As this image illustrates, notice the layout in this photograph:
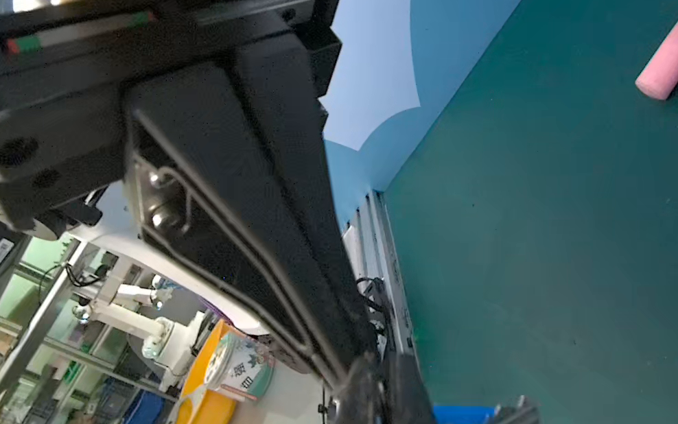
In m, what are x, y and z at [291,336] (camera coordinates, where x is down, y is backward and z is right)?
(0.026, -0.121, -0.011)

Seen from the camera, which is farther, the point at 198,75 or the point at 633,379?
the point at 633,379

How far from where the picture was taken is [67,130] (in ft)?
0.338

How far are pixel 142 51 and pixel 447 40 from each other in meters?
0.651

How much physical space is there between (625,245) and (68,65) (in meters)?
0.352

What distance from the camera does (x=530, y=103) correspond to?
1.639 ft

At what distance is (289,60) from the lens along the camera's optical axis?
0.111m

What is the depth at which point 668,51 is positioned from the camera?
0.320m

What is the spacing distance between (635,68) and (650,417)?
262mm

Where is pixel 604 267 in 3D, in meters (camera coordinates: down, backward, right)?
(0.036, -0.336, 0.195)

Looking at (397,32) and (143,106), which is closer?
(143,106)

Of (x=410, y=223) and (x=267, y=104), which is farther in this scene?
(x=410, y=223)

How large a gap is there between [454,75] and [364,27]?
16.2 cm

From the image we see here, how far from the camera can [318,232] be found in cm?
10.7

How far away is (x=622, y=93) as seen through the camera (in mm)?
380

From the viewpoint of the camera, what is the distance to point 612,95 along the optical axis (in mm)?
390

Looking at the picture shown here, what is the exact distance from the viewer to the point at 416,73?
70.6 cm

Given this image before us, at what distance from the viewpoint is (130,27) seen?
4.04 inches

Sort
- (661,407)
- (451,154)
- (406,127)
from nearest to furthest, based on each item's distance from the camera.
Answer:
(661,407), (451,154), (406,127)

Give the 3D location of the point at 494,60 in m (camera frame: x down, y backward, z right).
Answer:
(-0.204, -0.620, 0.224)

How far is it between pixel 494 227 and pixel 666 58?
0.213 m

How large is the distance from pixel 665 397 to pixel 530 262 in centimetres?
14.9

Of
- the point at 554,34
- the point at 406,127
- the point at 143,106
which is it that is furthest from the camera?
the point at 406,127
